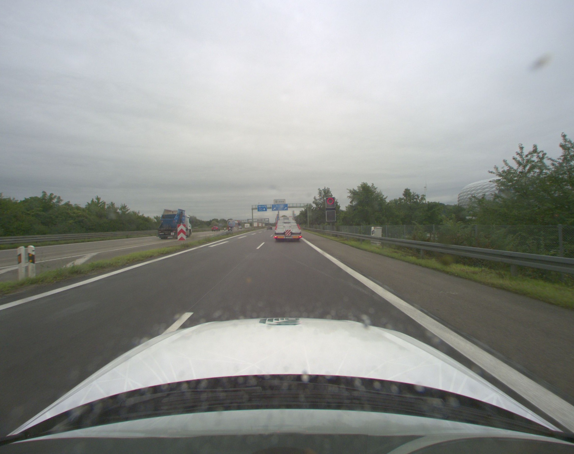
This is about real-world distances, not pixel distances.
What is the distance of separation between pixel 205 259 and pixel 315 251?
635cm

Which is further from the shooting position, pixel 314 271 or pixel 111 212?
pixel 111 212

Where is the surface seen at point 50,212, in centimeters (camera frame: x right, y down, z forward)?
(-2814, -166, 2789)

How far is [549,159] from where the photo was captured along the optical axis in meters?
12.6

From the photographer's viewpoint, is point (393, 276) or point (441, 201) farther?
point (441, 201)

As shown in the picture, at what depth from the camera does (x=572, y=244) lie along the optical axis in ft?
40.6

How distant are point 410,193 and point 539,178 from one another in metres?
51.8

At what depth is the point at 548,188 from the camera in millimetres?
14107

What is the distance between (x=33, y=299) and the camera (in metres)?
5.10

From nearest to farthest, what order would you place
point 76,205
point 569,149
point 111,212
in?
point 569,149 < point 76,205 < point 111,212

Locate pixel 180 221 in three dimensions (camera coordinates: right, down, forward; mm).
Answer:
(-14047, -780, 31757)

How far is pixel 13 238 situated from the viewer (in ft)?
60.0

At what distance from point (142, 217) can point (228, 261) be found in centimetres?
4454

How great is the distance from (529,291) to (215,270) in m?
8.25

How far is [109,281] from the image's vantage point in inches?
271

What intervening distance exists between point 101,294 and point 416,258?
35.5 feet

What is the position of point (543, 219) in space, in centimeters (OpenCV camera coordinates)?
(1251, -39, 1262)

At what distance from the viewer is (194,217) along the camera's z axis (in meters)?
18.4

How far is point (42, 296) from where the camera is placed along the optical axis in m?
5.27

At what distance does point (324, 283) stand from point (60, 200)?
39477mm

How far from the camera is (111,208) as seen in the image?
125 feet

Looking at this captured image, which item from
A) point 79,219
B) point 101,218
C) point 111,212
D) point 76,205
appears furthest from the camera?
point 111,212

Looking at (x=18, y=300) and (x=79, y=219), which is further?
(x=79, y=219)
